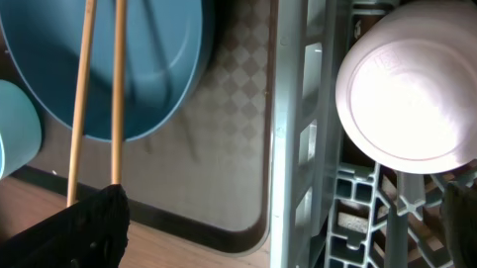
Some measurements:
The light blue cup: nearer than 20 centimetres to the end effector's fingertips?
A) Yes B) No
B)
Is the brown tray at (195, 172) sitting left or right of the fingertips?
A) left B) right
A)
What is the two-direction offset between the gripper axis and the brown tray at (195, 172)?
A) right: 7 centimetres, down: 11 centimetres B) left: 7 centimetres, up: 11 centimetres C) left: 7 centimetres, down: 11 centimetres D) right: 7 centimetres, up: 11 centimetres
C)
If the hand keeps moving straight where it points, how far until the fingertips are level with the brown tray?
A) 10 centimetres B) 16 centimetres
B)
